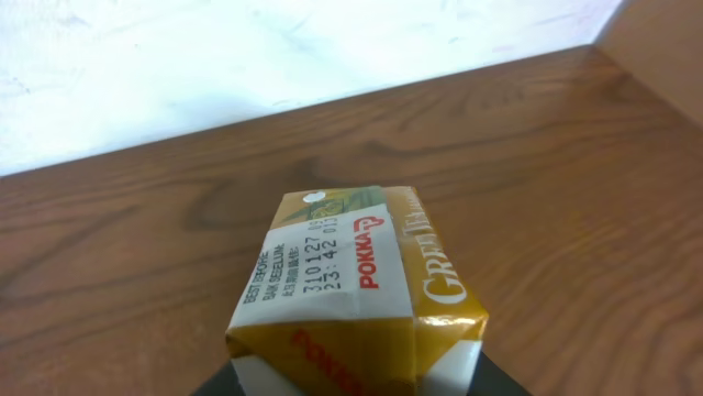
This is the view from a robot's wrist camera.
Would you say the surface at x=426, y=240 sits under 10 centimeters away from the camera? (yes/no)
Yes
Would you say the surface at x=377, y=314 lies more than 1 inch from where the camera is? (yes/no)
Yes
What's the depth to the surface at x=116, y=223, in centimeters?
The surface at x=116, y=223 sits about 27.2 centimeters away.
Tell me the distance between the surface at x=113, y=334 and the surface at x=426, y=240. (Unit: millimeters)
Estimated: 237 millimeters.
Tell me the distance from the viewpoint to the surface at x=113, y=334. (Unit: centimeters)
The camera is 22.8 centimeters from the surface at x=113, y=334.
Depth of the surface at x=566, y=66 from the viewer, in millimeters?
About 468 millimeters from the camera.
